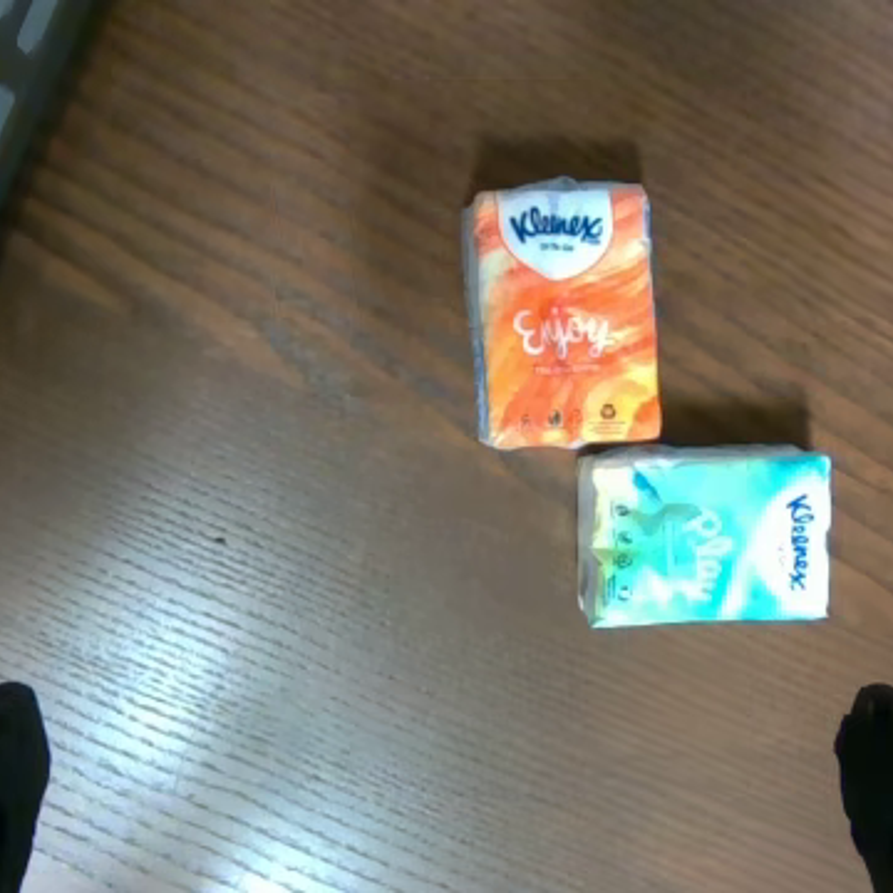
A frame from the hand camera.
If the photo were cut vertically halfway between the pale green packet at (703, 519) and the orange Kleenex pack, would the orange Kleenex pack be on the left or right piece? left
Is the pale green packet at (703, 519) less or more of a hazard to an arm working on the right side of the view than to one on the left? more
